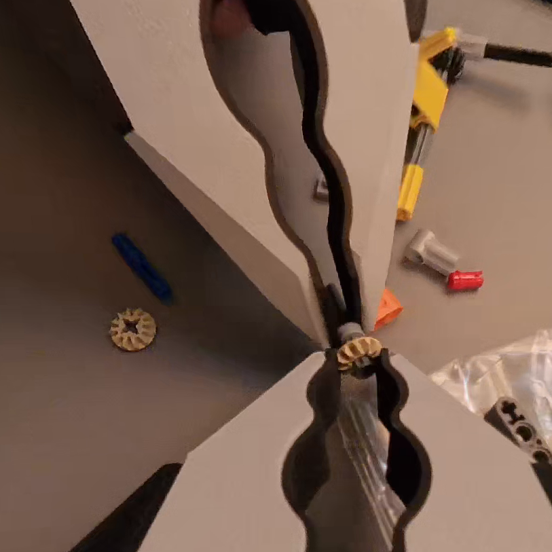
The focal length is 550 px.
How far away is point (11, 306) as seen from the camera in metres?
0.175

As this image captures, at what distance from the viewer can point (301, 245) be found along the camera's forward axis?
0.424 ft

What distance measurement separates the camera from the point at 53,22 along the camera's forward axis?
4.62 inches

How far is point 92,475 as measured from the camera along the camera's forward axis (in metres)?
0.148

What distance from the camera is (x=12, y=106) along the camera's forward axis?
8.29 inches

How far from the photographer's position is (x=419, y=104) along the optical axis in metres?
0.184

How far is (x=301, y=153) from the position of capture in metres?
0.196

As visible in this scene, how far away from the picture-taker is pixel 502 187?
18.5cm
